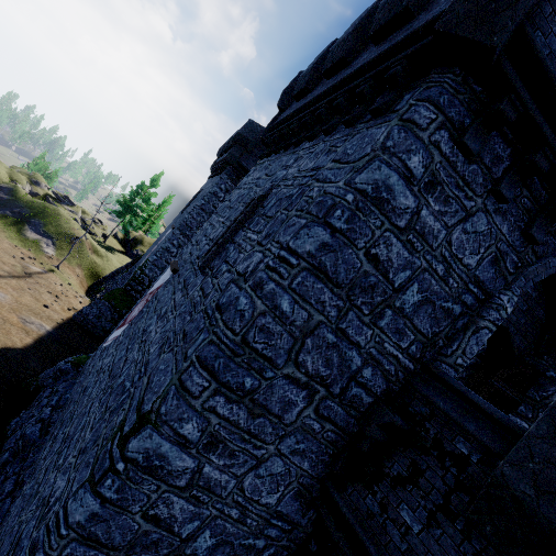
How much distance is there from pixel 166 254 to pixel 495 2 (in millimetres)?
21747

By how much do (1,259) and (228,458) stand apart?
81.4ft

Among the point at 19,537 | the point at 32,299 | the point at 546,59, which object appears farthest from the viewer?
the point at 32,299

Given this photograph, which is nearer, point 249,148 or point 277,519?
point 277,519

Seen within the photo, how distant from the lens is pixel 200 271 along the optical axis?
8303 mm

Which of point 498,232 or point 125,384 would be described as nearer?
point 498,232

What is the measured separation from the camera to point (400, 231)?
523 cm

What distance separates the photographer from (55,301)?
72.8 ft

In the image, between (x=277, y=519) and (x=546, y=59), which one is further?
(x=277, y=519)

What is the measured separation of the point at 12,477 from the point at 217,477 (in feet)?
21.6

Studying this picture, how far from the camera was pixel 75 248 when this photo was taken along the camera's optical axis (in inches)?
1241

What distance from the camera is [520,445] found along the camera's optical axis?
13.7 feet

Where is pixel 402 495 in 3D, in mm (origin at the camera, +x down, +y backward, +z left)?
(3022, -5086, -1738)

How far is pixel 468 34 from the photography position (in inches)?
179

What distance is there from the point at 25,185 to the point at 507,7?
46.8 meters

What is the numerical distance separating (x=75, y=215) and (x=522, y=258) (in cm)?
4822

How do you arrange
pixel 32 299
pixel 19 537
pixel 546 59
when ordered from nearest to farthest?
pixel 546 59 → pixel 19 537 → pixel 32 299

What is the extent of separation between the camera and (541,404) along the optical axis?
7.49 metres

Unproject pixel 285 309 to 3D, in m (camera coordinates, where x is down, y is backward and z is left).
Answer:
(0.43, -4.99, -0.10)

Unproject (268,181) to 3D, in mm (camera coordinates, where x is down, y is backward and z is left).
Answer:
(-2610, -9409, 255)

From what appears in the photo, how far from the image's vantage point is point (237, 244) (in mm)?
7472

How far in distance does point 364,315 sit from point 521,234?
9.90 ft

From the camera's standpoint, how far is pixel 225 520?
5.52 metres
